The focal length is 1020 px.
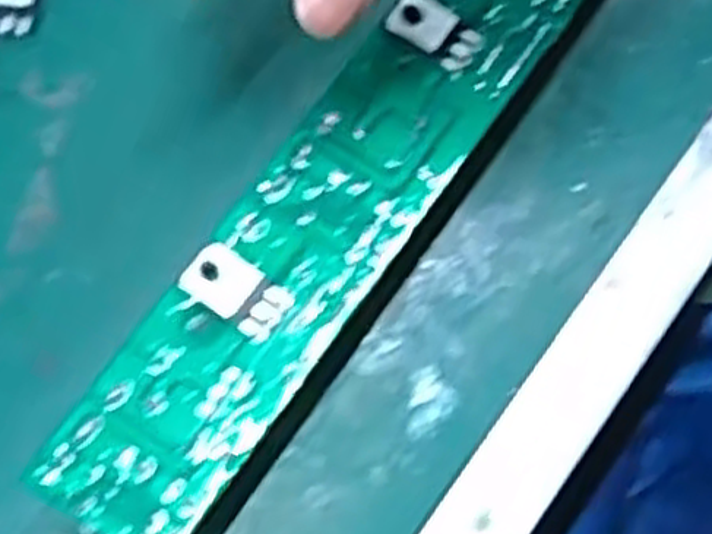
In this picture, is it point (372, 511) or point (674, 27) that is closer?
point (372, 511)

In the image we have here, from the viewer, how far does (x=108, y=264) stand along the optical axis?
0.305 metres

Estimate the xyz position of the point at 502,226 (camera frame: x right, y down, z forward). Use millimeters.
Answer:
(44, -12, 311)

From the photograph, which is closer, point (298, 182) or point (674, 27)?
point (298, 182)

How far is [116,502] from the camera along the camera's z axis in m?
0.254

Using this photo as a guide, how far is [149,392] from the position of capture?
0.864ft

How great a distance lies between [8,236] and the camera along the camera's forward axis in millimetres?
306

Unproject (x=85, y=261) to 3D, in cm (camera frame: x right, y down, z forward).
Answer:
(-8.0, -0.1, 30.5)

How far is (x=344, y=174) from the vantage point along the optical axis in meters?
0.284

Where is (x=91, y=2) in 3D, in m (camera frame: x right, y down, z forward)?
(-0.084, -0.083, 0.332)

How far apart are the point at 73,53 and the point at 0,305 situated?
0.274 ft

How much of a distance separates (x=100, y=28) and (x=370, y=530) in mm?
178

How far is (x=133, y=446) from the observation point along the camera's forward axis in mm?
259

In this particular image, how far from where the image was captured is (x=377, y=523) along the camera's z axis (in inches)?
11.09

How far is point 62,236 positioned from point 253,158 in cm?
6.2

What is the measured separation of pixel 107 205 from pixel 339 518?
117mm

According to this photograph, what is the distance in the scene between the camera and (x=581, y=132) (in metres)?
0.322

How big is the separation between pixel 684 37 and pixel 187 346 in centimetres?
19.0

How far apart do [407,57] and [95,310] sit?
0.382 ft

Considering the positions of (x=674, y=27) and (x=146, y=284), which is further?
(x=674, y=27)

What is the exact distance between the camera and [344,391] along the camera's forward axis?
0.955 feet
